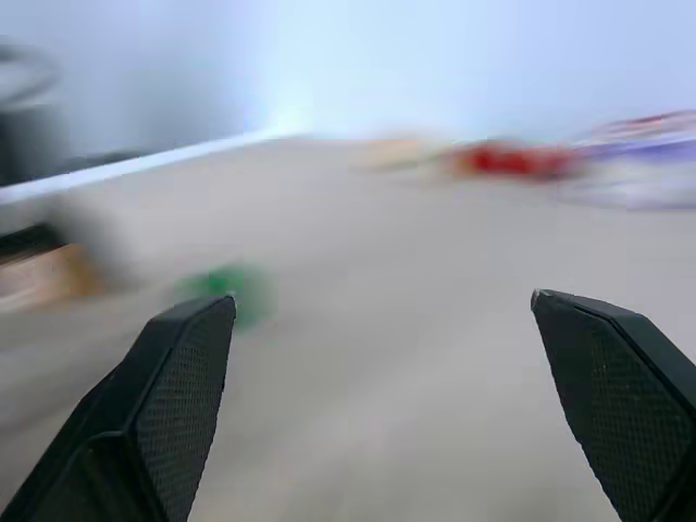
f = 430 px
pixel (633, 429) camera distance	2.6 inches.
viewer distance to pixel (106, 177)	31.4 inches.
depth at pixel (662, 350)	2.7 inches.
pixel (165, 169) distance to camera	32.4 inches.
pixel (666, 443) observed depth	2.4 inches.
pixel (647, 495) camera distance	2.5 inches.
